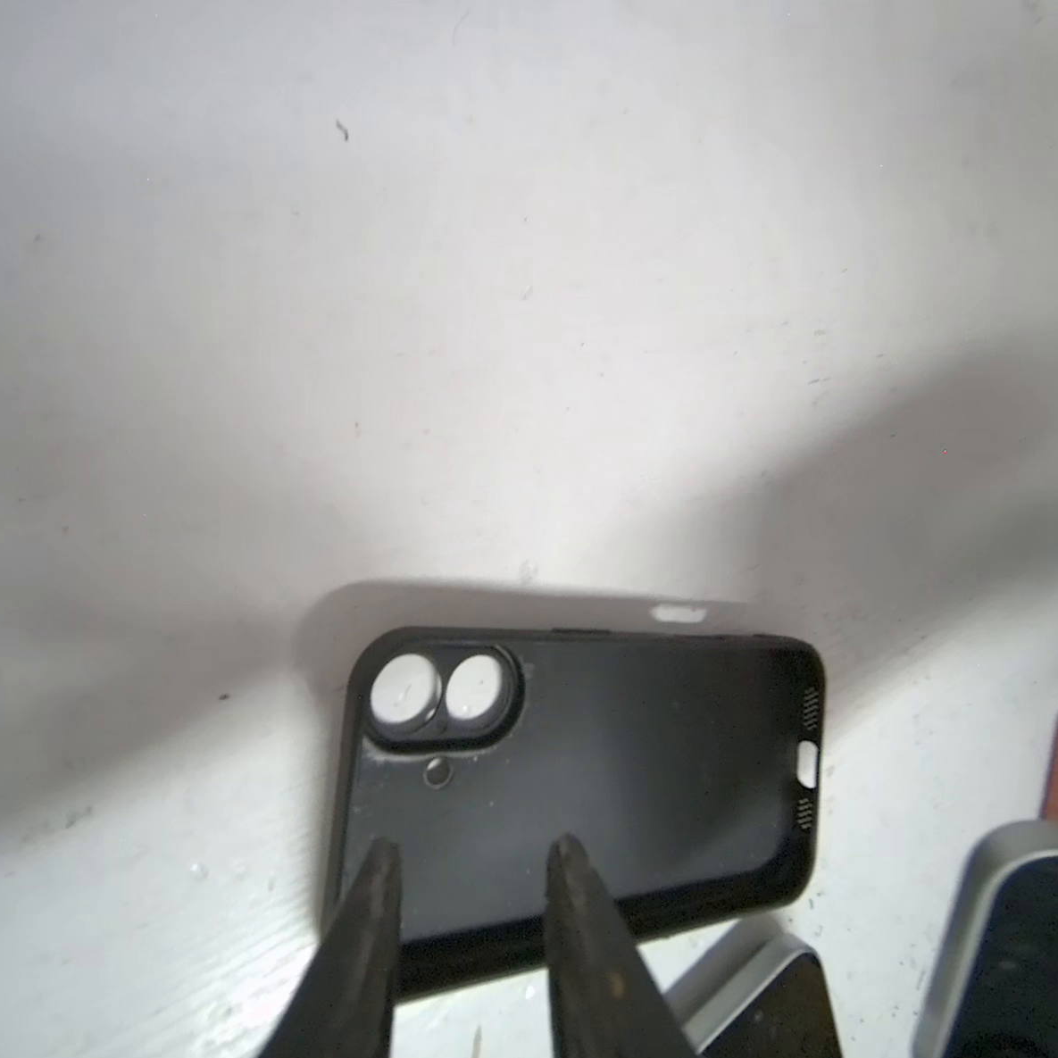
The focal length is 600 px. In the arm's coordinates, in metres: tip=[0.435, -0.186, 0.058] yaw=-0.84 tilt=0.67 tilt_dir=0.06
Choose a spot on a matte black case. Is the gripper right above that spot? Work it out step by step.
Matte black case: pixel (645, 745)
Spot straight below the gripper: (379, 779)
Gap right in the image ≈ 0.074 m
Gap up in the image ≈ -0.003 m
Image right, in the arm's axes = (cos(yaw), sin(yaw)) = (cos(-0.84), sin(-0.84)) = (0.667, -0.745)
Image up, in the arm's axes = (-sin(yaw), cos(yaw)) = (0.745, 0.667)
Move = gap right * image right + gap up * image up = 0.074 * (0.667, -0.745) + (-0.003) * (0.745, 0.667) = (0.047, -0.057) m
Goal = tip + move = (0.435, -0.186) + (0.047, -0.057) = (0.482, -0.243) m
Distance to move = sqrt(0.047^2 + (-0.057)^2) = 0.074 m
Lined up (within 0.02 m)? 0.074 >= 0.02, so no
